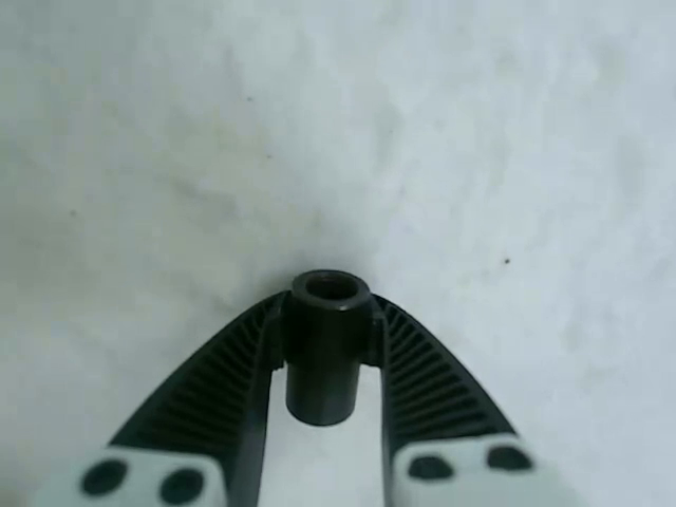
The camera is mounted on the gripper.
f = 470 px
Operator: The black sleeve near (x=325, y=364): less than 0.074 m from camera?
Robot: no
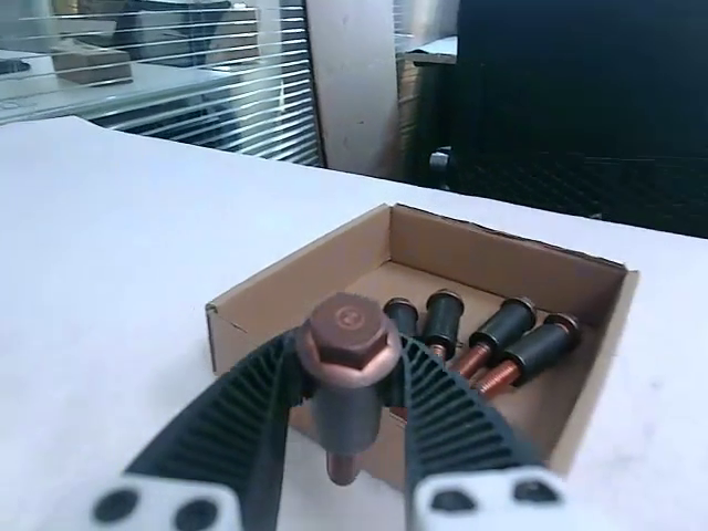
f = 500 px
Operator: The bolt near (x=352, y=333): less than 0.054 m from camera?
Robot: no
